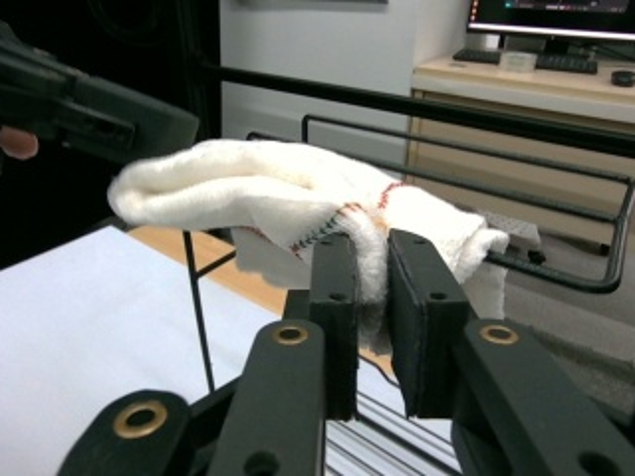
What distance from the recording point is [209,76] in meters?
1.458

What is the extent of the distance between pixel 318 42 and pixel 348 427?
135.9cm

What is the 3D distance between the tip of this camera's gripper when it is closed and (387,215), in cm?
1.8

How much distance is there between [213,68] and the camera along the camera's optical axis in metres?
1.438

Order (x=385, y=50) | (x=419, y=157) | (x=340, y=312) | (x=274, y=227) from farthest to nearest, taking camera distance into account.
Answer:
(x=419, y=157), (x=385, y=50), (x=274, y=227), (x=340, y=312)

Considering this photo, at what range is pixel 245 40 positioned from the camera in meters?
1.643

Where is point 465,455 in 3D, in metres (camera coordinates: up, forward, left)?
(-0.036, 0.069, -0.024)

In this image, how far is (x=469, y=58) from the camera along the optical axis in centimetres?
140.5

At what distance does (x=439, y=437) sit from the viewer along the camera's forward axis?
1.219ft

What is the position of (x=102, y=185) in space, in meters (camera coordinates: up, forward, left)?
(0.204, 1.696, 0.833)

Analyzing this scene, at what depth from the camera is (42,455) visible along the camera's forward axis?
0.360m

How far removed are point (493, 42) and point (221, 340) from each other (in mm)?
1681

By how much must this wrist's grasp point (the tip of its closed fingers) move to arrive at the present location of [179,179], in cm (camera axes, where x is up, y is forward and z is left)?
(2.7, 3.8, 6.0)

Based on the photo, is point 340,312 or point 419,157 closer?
point 340,312

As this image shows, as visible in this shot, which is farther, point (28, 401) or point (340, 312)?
point (28, 401)

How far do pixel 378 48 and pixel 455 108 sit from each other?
485 millimetres

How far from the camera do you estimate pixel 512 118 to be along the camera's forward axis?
0.912m

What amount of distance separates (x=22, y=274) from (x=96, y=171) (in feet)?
3.981

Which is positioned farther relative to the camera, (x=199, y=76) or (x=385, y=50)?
(x=199, y=76)

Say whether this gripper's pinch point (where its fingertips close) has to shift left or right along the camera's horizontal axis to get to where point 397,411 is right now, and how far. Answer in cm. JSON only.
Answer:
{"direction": "right", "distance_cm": 6.2}

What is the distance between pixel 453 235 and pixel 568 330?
150.6cm

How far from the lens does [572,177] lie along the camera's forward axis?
119.9cm

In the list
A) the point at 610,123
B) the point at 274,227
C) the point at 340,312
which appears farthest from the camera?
the point at 610,123

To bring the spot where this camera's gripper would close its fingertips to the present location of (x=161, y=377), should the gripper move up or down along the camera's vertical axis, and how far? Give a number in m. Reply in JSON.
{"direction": "down", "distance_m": 0.132}

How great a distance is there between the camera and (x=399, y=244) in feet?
0.325

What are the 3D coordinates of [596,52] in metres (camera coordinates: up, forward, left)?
(0.618, 1.390, -0.928)

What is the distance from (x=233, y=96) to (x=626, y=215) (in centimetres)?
180.7
